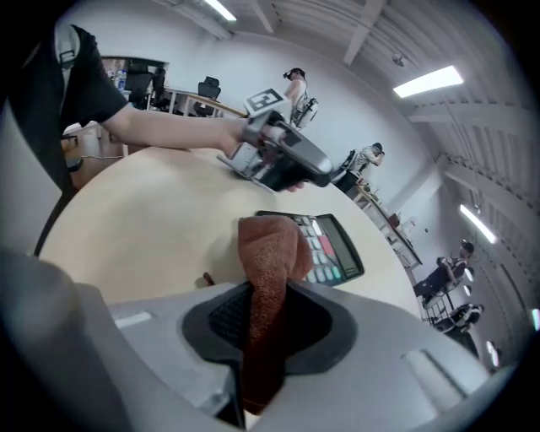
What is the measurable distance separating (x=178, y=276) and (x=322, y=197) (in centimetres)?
45.4

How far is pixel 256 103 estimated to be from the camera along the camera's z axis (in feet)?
0.571

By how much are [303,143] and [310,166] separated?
0.037 metres

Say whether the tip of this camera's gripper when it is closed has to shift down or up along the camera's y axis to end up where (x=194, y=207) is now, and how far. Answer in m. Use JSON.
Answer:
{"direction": "up", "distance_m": 0.067}

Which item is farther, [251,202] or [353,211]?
[353,211]

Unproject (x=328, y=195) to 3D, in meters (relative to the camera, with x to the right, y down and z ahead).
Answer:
(0.230, -0.086, 0.481)

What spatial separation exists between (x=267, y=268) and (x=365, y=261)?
0.371 metres

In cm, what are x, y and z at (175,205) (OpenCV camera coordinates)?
(-14.1, -1.7, 16.0)

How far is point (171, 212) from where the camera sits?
0.496 feet

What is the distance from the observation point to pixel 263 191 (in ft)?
0.917

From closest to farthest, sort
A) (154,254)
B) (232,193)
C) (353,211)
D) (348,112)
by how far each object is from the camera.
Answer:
(154,254) < (232,193) < (353,211) < (348,112)

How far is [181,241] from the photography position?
0.136 m

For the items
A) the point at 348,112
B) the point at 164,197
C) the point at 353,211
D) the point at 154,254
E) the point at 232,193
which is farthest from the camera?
the point at 348,112

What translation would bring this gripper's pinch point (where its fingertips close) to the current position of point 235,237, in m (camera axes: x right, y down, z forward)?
(-0.044, -0.023, 0.071)

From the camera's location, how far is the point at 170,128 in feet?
0.655

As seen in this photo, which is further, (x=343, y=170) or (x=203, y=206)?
(x=343, y=170)

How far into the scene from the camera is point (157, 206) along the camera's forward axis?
145 millimetres

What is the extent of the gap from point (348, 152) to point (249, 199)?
3.181 metres

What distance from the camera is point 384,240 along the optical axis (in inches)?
20.29

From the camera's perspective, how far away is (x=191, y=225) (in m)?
0.155

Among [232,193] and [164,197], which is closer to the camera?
[164,197]

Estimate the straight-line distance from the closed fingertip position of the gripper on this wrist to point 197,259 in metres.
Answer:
0.084

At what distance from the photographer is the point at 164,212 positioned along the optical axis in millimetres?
146

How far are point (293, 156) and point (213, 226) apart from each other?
0.151 meters

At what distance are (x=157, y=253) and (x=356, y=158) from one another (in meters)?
2.992

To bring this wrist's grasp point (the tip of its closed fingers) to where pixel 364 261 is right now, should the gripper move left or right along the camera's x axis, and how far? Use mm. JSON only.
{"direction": "right", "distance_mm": 279}

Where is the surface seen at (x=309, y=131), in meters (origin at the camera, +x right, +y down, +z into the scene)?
(0.850, -1.921, 2.482)
